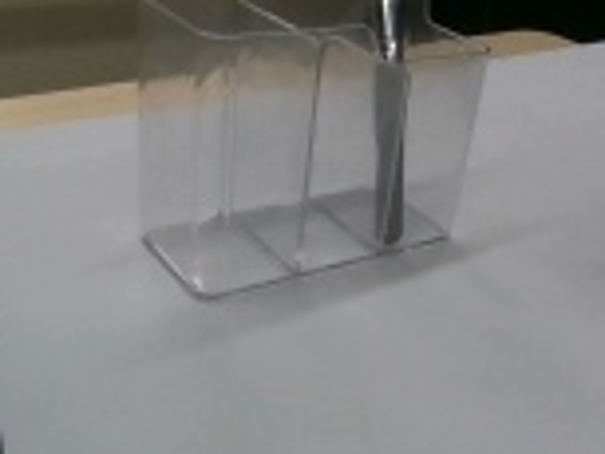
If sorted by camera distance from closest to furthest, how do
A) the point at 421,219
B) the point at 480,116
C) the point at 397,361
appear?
the point at 397,361 < the point at 421,219 < the point at 480,116

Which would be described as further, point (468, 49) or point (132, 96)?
point (132, 96)

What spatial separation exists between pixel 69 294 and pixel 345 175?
0.369 feet

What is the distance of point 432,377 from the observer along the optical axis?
0.293m

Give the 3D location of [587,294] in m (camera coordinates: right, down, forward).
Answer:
(0.118, 0.028, 0.351)

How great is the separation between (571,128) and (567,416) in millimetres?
277

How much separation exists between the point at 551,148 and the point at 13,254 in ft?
0.980

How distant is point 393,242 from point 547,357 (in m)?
0.083

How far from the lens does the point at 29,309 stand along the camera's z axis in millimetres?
306

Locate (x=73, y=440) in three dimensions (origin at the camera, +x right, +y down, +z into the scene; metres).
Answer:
(-0.068, 0.063, 0.250)

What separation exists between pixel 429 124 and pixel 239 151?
84 mm

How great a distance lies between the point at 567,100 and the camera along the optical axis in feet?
1.838

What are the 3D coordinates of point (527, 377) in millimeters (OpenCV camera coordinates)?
(79, 53, 297)

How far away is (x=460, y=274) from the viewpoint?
355mm

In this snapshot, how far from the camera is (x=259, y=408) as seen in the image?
271 millimetres

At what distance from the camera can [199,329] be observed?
30.5 cm

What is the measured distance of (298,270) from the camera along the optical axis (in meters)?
0.337

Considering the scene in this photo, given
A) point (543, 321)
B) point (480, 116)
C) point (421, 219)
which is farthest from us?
point (480, 116)

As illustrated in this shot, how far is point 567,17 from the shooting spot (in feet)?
4.653

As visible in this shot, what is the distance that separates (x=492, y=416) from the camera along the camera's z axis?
0.277 meters

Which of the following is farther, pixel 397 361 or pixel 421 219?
pixel 421 219

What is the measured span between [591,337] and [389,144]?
0.107 meters
